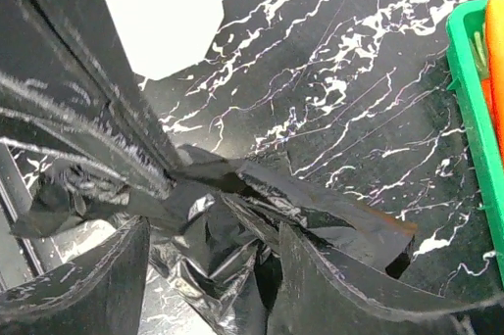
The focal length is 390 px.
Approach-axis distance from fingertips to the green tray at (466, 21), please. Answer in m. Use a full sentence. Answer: Projected onto the approach axis, the distance from the fingertips to the green tray at (466, 21) comes to 0.257 m.
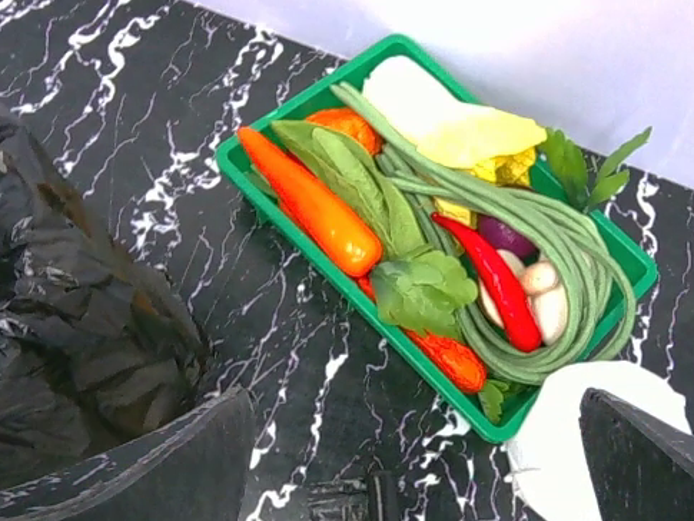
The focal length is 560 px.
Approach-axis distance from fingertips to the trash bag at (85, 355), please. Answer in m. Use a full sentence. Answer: Projected onto the approach axis, the distance from the fingertips to the trash bag at (85, 355) comes to 0.068 m.
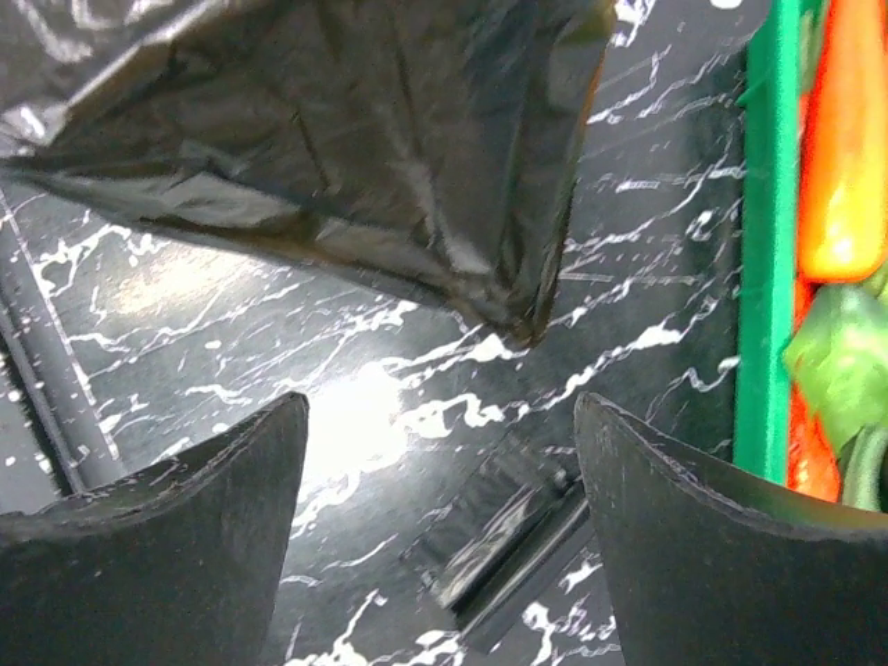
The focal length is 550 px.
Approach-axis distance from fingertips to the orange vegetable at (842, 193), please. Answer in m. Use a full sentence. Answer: Projected onto the approach axis, the distance from the fingertips to the orange vegetable at (842, 193) comes to 0.155 m.
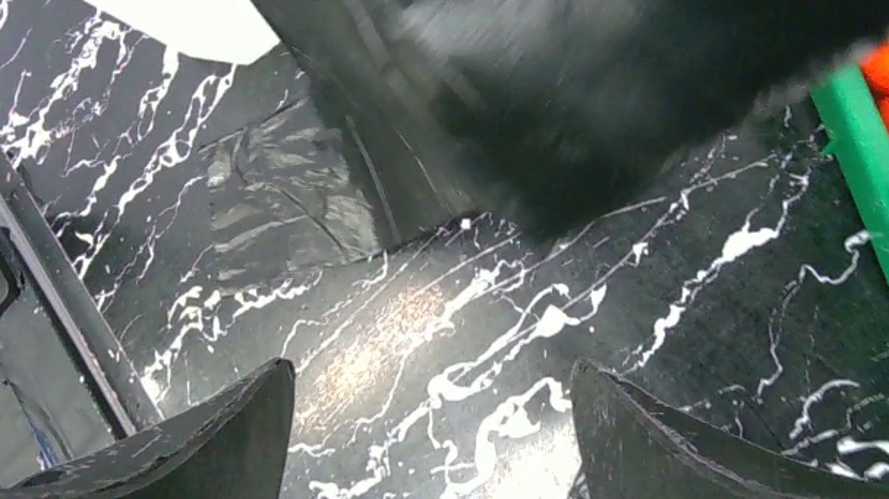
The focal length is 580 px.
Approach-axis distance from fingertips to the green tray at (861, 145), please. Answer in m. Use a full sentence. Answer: Projected onto the approach axis, the distance from the fingertips to the green tray at (861, 145) comes to 0.118 m.
